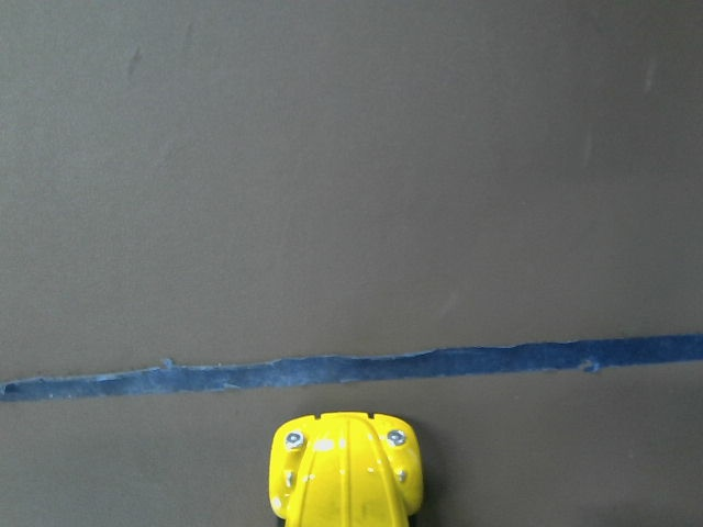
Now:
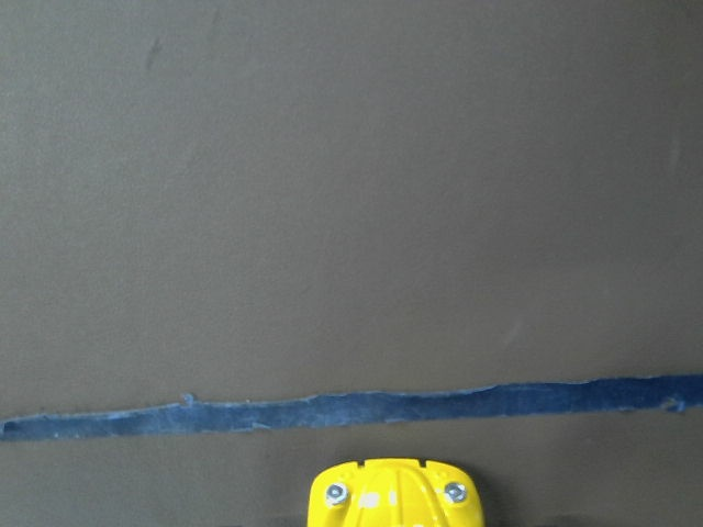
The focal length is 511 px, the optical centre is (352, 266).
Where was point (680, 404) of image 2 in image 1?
[595, 365]
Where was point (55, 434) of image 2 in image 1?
[50, 395]
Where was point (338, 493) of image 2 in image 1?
[296, 439]
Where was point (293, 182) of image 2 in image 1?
[258, 174]
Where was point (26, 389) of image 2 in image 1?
[25, 355]
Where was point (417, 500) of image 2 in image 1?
[363, 444]
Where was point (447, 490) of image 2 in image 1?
[390, 436]
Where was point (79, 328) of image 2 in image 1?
[71, 302]
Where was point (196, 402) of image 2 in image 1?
[174, 366]
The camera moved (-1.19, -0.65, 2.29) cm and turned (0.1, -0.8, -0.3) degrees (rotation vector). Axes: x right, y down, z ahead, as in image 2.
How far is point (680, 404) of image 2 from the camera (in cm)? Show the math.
Same point in image 1: (595, 365)
Lens distortion: small
With the camera's turn undone = (595, 365) rotated by (-0.1, 0.8, 0.3) degrees = (603, 368)
Shift in x = 603 - 680 = -77 px
Pixels from centre = 603 - 352 = 251 px
Depth = (focal length * move right - pixels from centre * move ahead) / shift = (511 * (-1.19) - 251 * 2.29) / (-77) = (-608.09 - 574.79) / (-77) = -1182.88 / (-77) = 15.4 cm
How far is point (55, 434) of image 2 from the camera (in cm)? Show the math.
Same point in image 1: (50, 395)
Lens distortion: small
With the camera's turn undone = (50, 395) rotated by (-0.1, 0.8, 0.3) degrees = (59, 393)
Shift in y = 393 - 434 = -41 px
Pixels from centre = 393 - 266 = 127 px
Depth = (focal length * move down - pixels from centre * move ahead) / shift = (511 * (-0.65) - 127 * 2.29) / (-41) = (-332.15 - 290.83) / (-41) = -622.98 / (-41) = 15.2 cm
